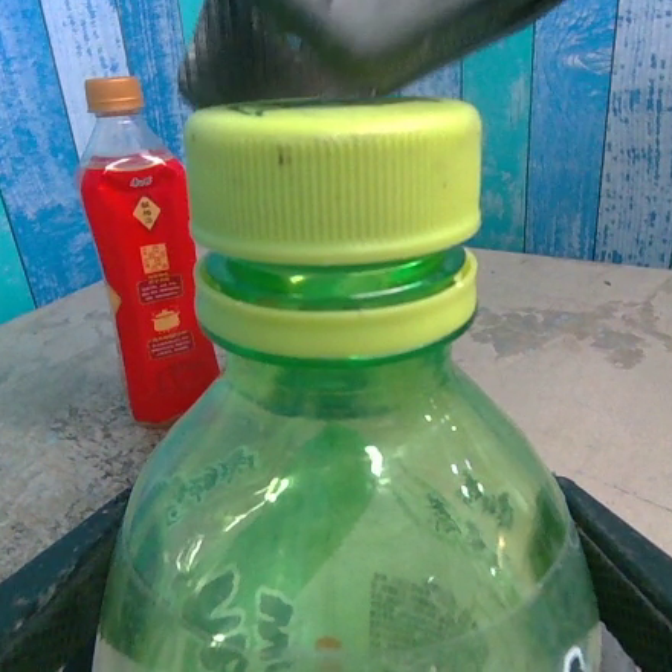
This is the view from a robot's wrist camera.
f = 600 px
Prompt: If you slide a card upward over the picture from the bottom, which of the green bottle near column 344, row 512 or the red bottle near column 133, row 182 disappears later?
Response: the red bottle

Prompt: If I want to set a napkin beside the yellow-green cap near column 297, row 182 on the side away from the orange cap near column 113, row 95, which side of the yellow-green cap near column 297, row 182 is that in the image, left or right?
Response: right

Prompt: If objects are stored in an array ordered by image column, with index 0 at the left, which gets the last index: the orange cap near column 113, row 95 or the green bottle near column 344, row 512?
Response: the green bottle

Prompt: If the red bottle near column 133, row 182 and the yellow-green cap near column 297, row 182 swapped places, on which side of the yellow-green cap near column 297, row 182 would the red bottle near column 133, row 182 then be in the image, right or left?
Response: right

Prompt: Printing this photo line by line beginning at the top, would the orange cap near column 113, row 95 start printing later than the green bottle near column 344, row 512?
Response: no

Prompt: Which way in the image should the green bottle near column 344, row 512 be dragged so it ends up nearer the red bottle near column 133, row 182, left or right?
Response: left

